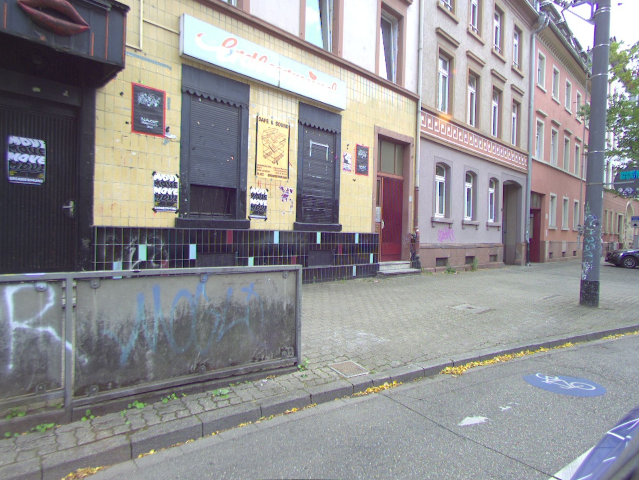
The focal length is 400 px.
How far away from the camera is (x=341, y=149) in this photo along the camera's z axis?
955 centimetres

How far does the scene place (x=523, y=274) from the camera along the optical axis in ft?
46.2

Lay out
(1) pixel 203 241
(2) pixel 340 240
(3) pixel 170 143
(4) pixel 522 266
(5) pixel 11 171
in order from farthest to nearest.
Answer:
(4) pixel 522 266 → (2) pixel 340 240 → (1) pixel 203 241 → (3) pixel 170 143 → (5) pixel 11 171

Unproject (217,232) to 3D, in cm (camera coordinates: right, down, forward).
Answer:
(-185, -14, 713)

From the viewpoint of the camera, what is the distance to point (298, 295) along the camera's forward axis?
7335mm

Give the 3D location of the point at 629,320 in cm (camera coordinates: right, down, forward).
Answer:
(546, 136, 727)

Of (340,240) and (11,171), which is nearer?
(11,171)

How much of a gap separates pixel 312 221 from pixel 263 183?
1548 millimetres

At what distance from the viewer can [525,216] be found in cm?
1888

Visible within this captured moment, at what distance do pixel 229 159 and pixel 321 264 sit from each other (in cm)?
314

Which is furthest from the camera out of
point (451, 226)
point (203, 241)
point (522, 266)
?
point (522, 266)

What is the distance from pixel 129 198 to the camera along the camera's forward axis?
610 cm

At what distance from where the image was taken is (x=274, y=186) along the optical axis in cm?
815

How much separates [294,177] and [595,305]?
677 centimetres

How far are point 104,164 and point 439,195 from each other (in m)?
10.5

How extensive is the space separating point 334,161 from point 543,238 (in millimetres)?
16630

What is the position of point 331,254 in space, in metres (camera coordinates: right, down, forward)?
(0.28, 0.33, 9.42)

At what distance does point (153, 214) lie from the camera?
20.9 feet

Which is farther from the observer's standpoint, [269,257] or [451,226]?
[451,226]

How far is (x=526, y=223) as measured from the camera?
62.3 feet

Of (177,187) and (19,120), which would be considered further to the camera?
(177,187)

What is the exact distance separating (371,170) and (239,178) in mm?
4206

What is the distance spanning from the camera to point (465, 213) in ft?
47.3
